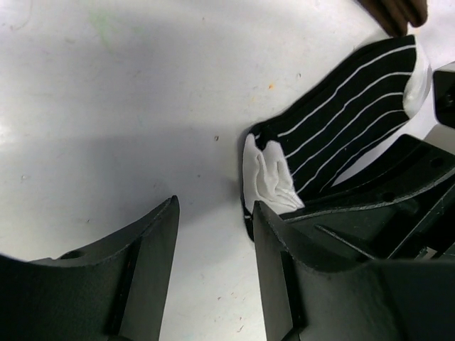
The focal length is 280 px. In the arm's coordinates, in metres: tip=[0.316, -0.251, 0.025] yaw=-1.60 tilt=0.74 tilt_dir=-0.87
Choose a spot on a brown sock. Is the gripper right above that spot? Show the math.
Brown sock: pixel (392, 14)
Spot straight below the gripper: (203, 195)
Error right in the image ≈ 0.126 m
Error up in the image ≈ 0.098 m
Image right, in the arm's axes = (cos(yaw), sin(yaw)) = (cos(-1.60), sin(-1.60)) = (-0.029, -1.000)
Image up, in the arm's axes = (-sin(yaw), cos(yaw)) = (1.000, -0.029)
Move = error right * image right + error up * image up = 0.126 * (-0.029, -1.000) + 0.098 * (1.000, -0.029) = (0.094, -0.129) m
New position = tip + move = (0.316, -0.251) + (0.094, -0.129) = (0.410, -0.380) m
Length of the move = sqrt(0.094^2 + (-0.129)^2) = 0.160 m
Lined up (within 0.02 m)? 0.160 >= 0.02, so no
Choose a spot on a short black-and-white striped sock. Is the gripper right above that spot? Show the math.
Short black-and-white striped sock: pixel (297, 150)
Spot straight below the gripper: (203, 195)
Error right in the image ≈ 0.063 m
Error up in the image ≈ 0.018 m
Image right, in the arm's axes = (cos(yaw), sin(yaw)) = (cos(-1.60), sin(-1.60)) = (-0.029, -1.000)
Image up, in the arm's axes = (-sin(yaw), cos(yaw)) = (1.000, -0.029)
Move = error right * image right + error up * image up = 0.063 * (-0.029, -1.000) + 0.018 * (1.000, -0.029) = (0.016, -0.064) m
New position = tip + move = (0.316, -0.251) + (0.016, -0.064) = (0.332, -0.315) m
Length of the move = sqrt(0.016^2 + (-0.064)^2) = 0.066 m
Lined up (within 0.02 m)? 0.066 >= 0.02, so no
